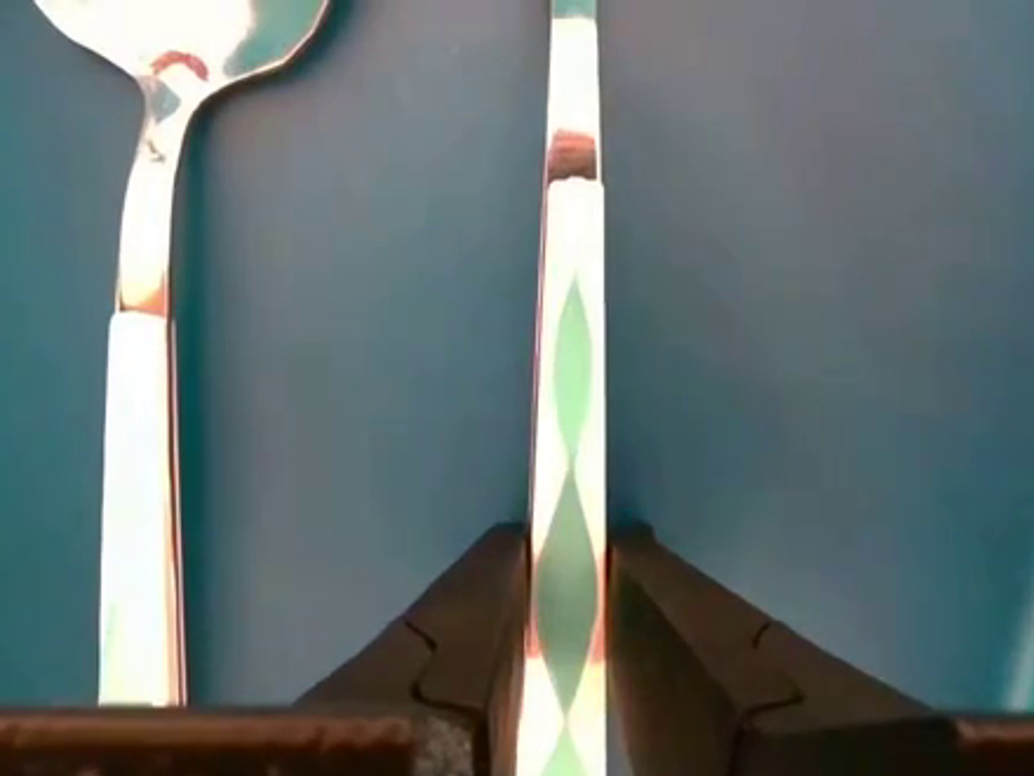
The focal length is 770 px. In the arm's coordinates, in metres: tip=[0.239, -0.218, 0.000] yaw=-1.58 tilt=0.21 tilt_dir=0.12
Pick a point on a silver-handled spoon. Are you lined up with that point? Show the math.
Silver-handled spoon: pixel (558, 353)
Going straight down, the gripper lands at: (565, 558)
Offset right in the picture ≈ -0.002 m
Offset up in the picture ≈ 0.029 m
Picture right, in the arm's axes = (cos(yaw), sin(yaw)) = (cos(-1.58), sin(-1.58)) = (-0.009, -1.000)
Picture up, in the arm's axes = (-sin(yaw), cos(yaw)) = (1.000, -0.009)
Move = offset right · picture right + offset up · picture up = -0.002 · (-0.009, -1.000) + 0.029 · (1.000, -0.009) = (0.029, 0.002) m
Goal = tip + move = (0.239, -0.218) + (0.029, 0.002) = (0.268, -0.216) m
Length of the move = √(0.029² + 0.002²) = 0.029 m
Lined up (within 0.02 m)? 0.029 ≥ 0.02, so no
